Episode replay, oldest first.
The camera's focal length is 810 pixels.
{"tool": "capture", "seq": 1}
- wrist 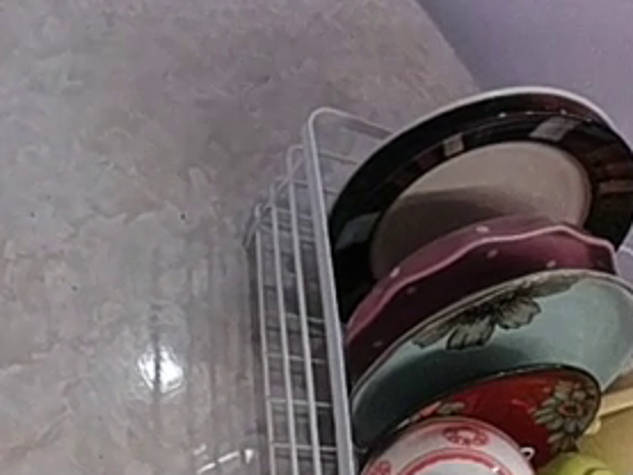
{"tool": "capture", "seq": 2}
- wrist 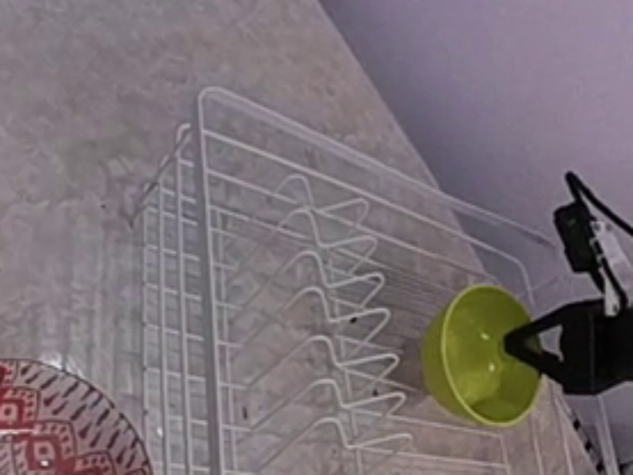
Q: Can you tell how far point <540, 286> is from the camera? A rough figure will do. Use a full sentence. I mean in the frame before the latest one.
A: The distance from the camera to point <540, 286> is 44 cm.
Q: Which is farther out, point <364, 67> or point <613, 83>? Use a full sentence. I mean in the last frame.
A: Comparing how far point <364, 67> and point <613, 83> are from the camera, the farther is point <364, 67>.
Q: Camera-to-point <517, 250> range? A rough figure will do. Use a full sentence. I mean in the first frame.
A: Along the camera's viewing axis, point <517, 250> is 45 cm out.
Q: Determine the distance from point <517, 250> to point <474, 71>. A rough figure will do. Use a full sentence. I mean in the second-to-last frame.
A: From point <517, 250> to point <474, 71> it is 52 cm.
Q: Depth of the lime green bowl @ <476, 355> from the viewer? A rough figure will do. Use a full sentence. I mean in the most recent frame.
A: The depth of the lime green bowl @ <476, 355> is 63 cm.
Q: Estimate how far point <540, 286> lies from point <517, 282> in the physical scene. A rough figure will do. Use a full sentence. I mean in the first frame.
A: The actual distance between point <517, 282> and point <540, 286> is close to 2 cm.
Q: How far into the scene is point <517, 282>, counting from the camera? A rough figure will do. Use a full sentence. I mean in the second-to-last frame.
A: The estimated depth of point <517, 282> from the camera is 42 cm.
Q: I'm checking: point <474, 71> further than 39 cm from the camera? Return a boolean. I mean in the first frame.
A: true
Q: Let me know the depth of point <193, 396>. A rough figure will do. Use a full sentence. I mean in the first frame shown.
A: The distance between the lens and point <193, 396> is 48 cm.
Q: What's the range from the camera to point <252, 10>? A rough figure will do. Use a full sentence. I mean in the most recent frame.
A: Relative to the camera, point <252, 10> sits at a depth of 80 cm.
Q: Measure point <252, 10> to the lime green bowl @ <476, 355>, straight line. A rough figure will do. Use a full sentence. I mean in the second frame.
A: The straight-line distance between point <252, 10> and the lime green bowl @ <476, 355> is 41 cm.
